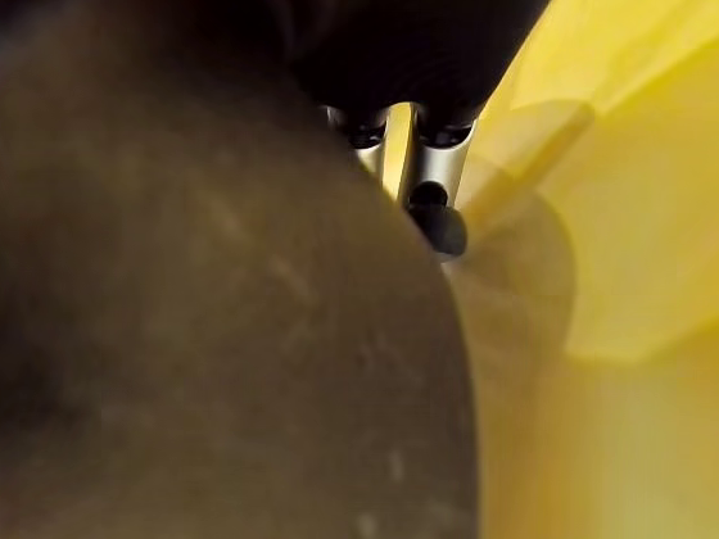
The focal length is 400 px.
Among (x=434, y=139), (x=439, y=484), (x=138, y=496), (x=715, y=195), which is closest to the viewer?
(x=138, y=496)

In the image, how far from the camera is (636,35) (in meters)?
0.175

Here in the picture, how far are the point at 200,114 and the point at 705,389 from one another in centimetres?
16.8

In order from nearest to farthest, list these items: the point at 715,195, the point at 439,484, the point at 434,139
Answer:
the point at 439,484 → the point at 434,139 → the point at 715,195

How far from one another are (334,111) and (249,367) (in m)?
0.059

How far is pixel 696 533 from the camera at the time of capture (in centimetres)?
11.8

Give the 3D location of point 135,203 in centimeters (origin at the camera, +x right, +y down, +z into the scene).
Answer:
(-2.5, -0.8, 4.5)

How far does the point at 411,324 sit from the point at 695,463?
4.95 inches

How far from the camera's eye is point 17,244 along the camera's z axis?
0.037m

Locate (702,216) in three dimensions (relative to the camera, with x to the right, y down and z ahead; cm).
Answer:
(12.6, -1.9, 16.1)

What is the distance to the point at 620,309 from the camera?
6.46 inches

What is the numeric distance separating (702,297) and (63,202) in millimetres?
188

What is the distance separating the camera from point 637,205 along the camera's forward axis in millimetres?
175

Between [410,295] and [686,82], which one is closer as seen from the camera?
[410,295]

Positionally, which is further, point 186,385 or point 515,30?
point 515,30

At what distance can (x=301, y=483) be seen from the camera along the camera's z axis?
0.047m

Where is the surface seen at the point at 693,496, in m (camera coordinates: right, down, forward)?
(0.099, 0.068, 0.124)

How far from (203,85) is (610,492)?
16.3 cm

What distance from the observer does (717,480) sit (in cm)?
12.3

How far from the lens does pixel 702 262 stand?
0.157m

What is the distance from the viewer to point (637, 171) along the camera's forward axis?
0.585 feet

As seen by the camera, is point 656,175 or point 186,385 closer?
point 186,385

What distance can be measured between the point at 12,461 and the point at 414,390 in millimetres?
47
